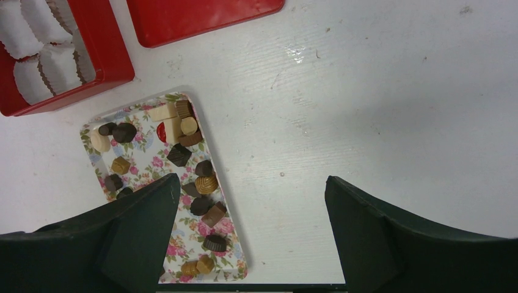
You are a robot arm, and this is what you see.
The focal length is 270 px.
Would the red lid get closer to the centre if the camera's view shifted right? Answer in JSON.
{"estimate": "no"}
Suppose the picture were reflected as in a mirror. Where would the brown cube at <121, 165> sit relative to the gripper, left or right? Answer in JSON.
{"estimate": "right"}
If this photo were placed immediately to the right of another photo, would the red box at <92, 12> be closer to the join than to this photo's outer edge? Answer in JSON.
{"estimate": "yes"}
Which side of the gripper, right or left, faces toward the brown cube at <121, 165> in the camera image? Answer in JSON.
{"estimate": "left"}
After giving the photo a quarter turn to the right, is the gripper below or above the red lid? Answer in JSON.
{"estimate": "below"}
